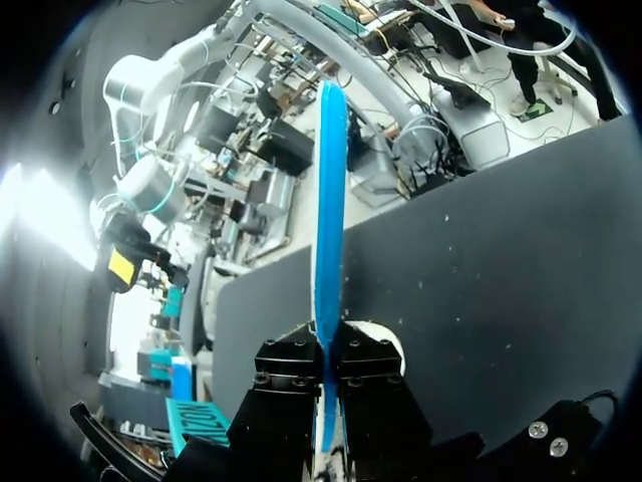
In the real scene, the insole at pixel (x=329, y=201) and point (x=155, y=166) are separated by 46.4cm, point to point.
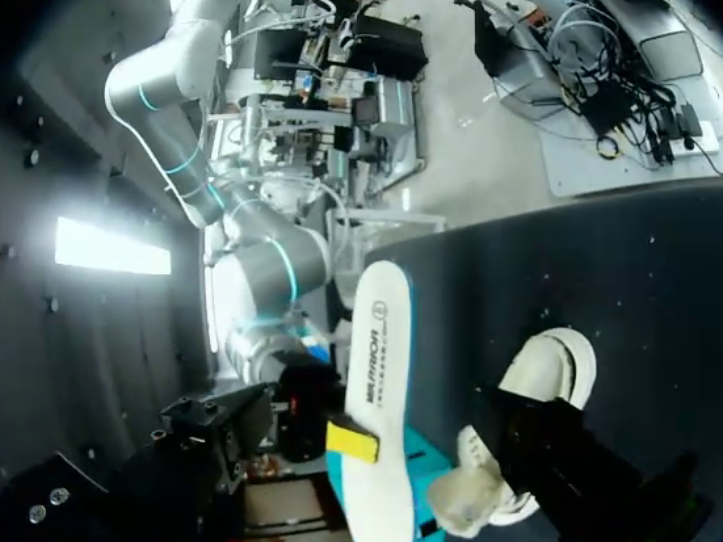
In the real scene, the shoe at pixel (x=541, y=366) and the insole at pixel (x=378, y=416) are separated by 16.5cm, point to point.
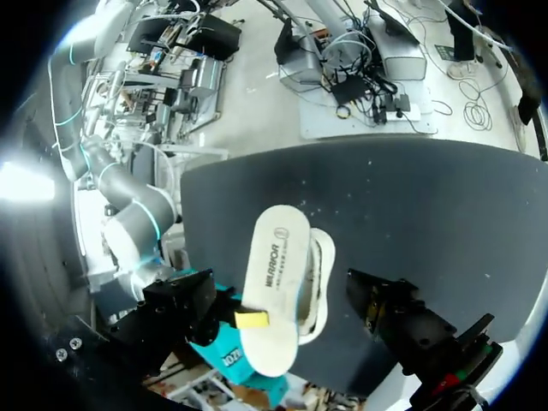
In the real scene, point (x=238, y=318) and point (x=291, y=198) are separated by 23.6cm, point to point.
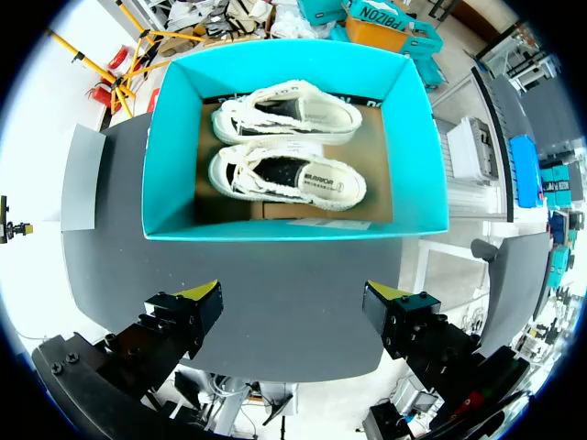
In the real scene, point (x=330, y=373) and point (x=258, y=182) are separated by 46.3cm, point to point.
